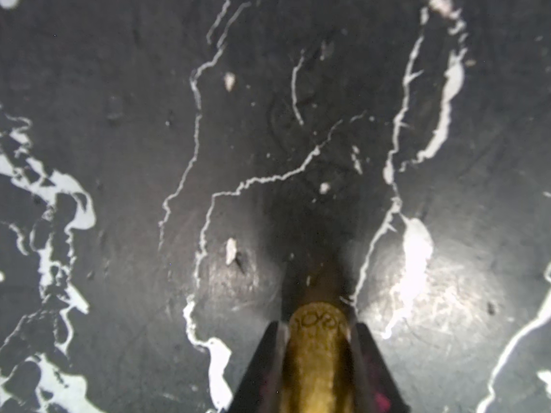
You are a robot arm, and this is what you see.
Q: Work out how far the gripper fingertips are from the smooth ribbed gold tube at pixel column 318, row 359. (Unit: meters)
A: 0.015 m
